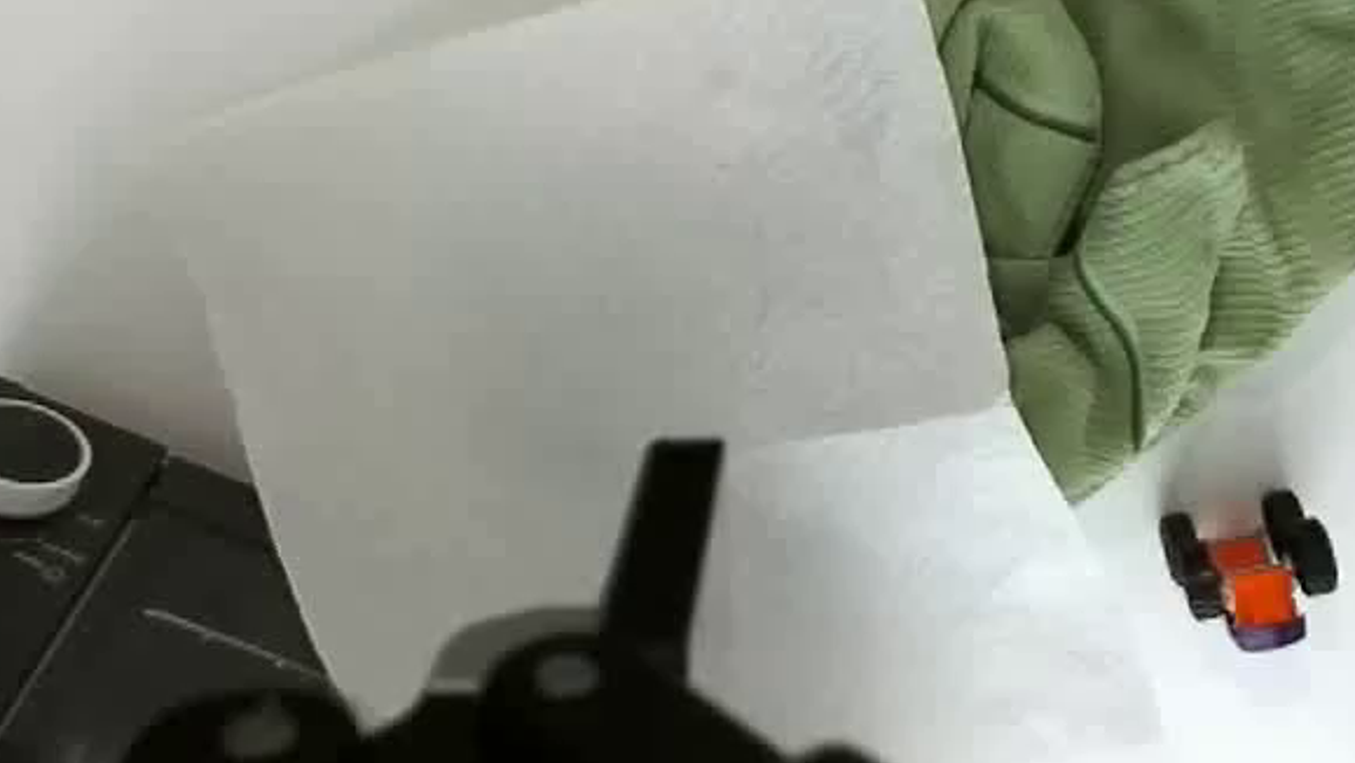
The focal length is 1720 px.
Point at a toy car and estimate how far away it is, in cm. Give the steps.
Location: (1241, 572)
Edge pixels: (1182, 590), (1333, 558)
Size in pixels = √((1333 - 1182)² + (590 - 558)²) = 154 px
True size ≈ 5.3 cm
Distance = focal length · true size / size in pixels = 1720 · 5.3 / 154 = 59.2 cm
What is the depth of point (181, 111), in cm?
59.1
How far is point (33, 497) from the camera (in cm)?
55.9
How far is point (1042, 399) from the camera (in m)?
0.555
